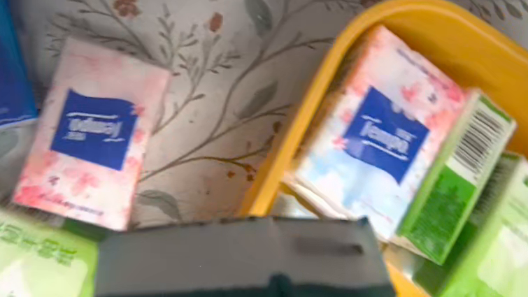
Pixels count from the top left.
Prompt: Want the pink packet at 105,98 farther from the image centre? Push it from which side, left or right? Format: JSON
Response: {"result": "right"}

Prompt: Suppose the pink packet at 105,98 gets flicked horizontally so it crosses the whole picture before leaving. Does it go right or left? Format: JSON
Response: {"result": "right"}

